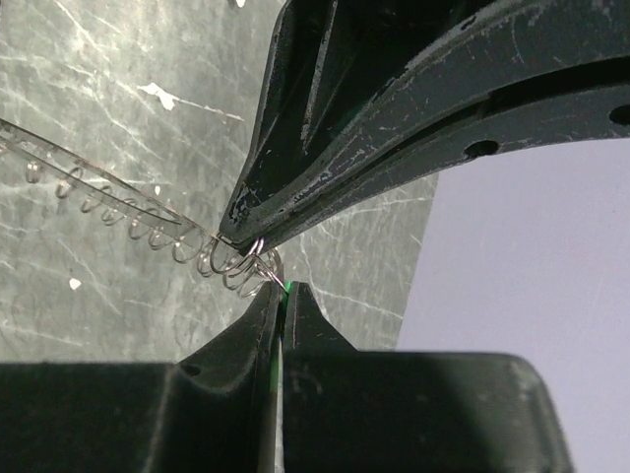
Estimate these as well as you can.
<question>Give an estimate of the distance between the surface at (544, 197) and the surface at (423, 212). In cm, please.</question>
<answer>20.1 cm</answer>
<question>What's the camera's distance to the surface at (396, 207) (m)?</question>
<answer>0.726 m</answer>
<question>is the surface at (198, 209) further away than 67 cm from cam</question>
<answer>no</answer>
